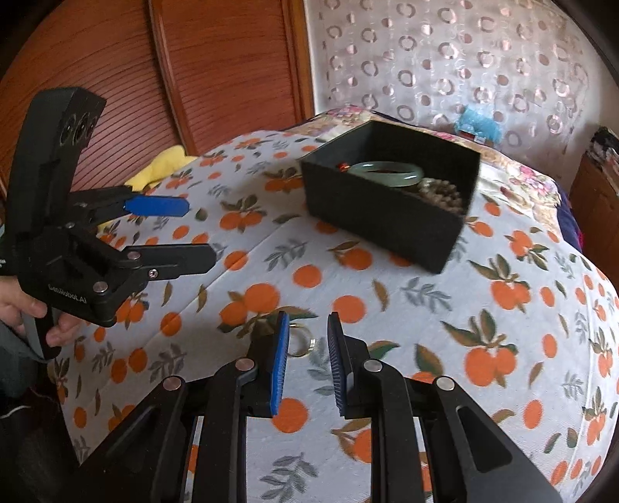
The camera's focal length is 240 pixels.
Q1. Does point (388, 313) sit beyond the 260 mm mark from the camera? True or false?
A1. false

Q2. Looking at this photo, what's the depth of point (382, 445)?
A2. 45 mm

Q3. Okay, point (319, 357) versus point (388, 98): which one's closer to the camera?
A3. point (319, 357)

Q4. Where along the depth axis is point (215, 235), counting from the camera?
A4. 214 mm

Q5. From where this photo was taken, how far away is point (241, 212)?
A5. 231 mm

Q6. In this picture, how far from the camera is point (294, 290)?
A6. 165 mm

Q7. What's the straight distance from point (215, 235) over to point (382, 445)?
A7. 213 mm

